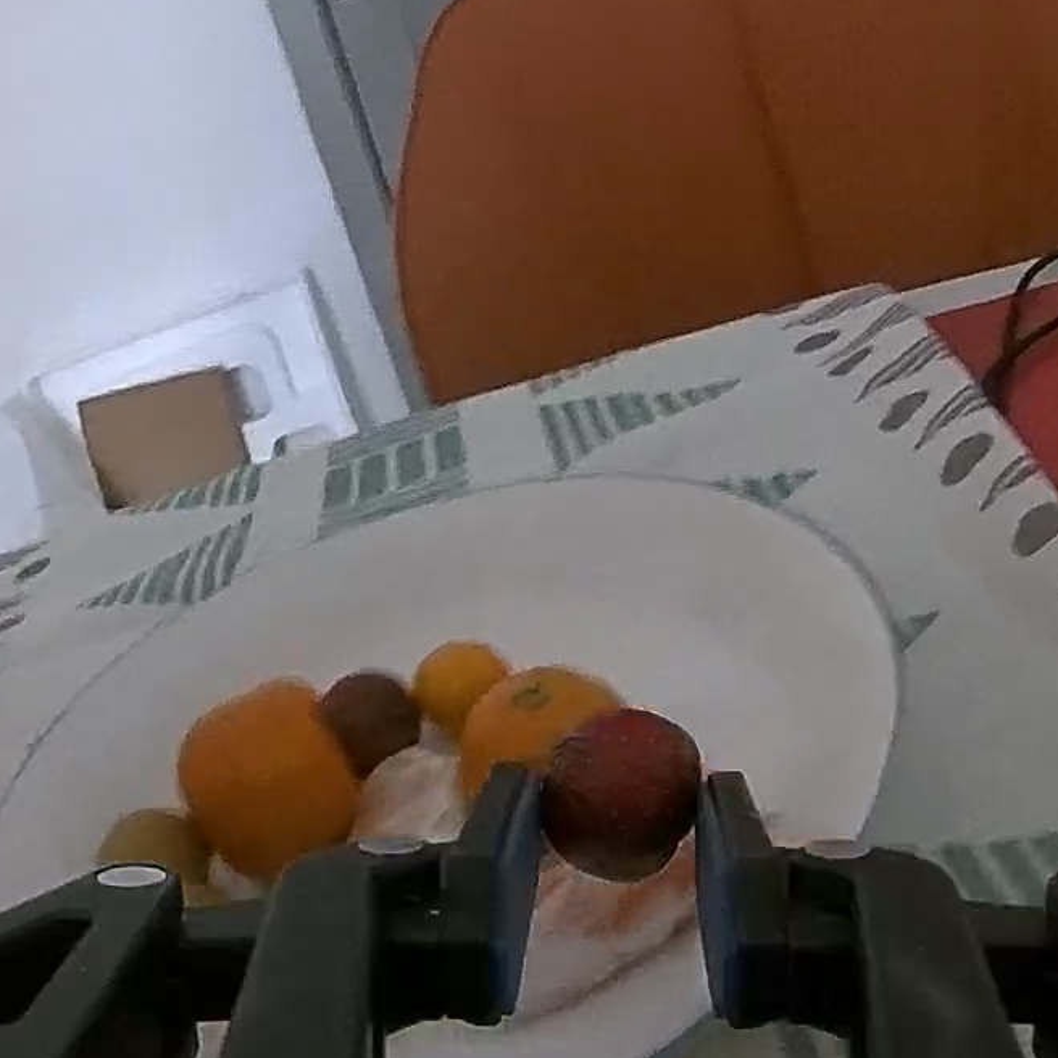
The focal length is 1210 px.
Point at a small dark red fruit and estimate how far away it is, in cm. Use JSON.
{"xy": [623, 783], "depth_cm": 13.5}
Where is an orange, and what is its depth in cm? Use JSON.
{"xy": [265, 776], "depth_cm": 24.6}
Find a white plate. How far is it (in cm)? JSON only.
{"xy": [721, 615], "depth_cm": 27.7}
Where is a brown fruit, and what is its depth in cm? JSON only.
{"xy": [371, 710], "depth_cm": 27.8}
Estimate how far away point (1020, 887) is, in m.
0.211
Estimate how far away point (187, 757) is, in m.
0.255
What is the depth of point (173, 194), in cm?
160.7
